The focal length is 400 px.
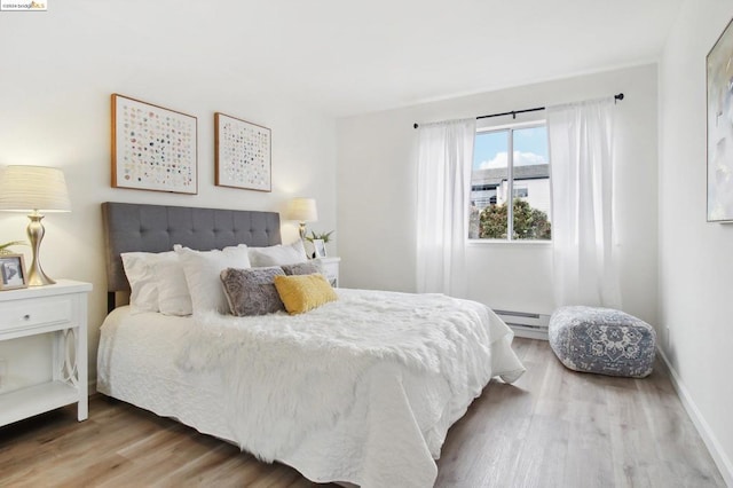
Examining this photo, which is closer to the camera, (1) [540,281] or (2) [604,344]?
(2) [604,344]

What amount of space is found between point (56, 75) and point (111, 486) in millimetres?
2382

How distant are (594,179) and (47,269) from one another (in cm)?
425

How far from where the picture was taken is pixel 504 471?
5.82 feet

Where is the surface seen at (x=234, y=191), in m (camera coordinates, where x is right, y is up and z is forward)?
(-1.21, 0.47, 3.65)

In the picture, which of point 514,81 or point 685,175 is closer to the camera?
point 685,175

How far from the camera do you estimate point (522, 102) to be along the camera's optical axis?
398 cm

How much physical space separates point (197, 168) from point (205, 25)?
1.09 m

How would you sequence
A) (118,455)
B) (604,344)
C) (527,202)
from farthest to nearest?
1. (527,202)
2. (604,344)
3. (118,455)

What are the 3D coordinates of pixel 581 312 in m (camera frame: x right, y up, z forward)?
(1.73, -0.55, 3.23)

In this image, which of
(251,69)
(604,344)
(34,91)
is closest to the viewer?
(34,91)

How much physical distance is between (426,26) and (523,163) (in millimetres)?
1896

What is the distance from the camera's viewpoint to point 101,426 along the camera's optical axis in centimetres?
224

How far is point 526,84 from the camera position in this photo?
12.9 feet

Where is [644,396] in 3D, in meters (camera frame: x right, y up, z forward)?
(1.79, -0.99, 2.58)

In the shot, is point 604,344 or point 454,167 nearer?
point 604,344

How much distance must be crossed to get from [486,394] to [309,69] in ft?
9.74

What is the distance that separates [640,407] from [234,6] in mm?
3526

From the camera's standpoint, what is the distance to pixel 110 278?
2.64 m

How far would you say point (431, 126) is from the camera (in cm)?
439

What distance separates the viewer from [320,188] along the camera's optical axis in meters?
4.77

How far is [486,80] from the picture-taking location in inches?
151

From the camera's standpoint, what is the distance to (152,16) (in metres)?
2.61
